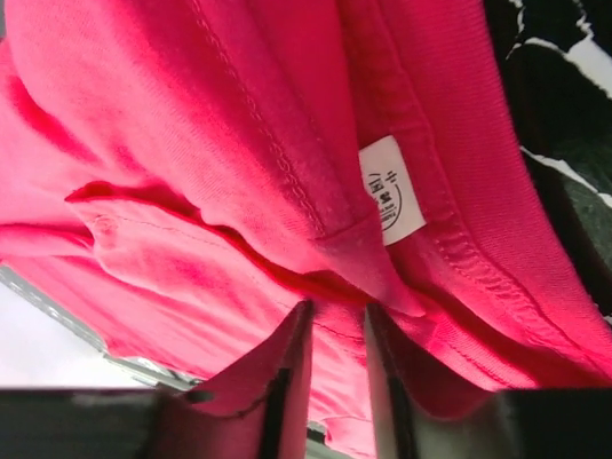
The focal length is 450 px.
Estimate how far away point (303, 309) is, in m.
0.14
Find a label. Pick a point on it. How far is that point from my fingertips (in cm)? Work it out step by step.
Where the fingertips would meet: pixel (337, 311), depth ≈ 14.9 cm
Label: pixel (390, 189), depth ≈ 11.1 cm
Forward = object depth - fingertip depth = 11.1 - 14.9 = -3.8 cm
Right of the fingertips ≈ 1.3 cm
Down from the fingertips ≈ -3.5 cm
Straight-line distance = √(forward² + right² + down²) = √((-3.8)² + 1.3² + (-3.5)²) = 5.3 cm
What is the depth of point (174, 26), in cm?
7.5
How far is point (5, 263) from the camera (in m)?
0.55
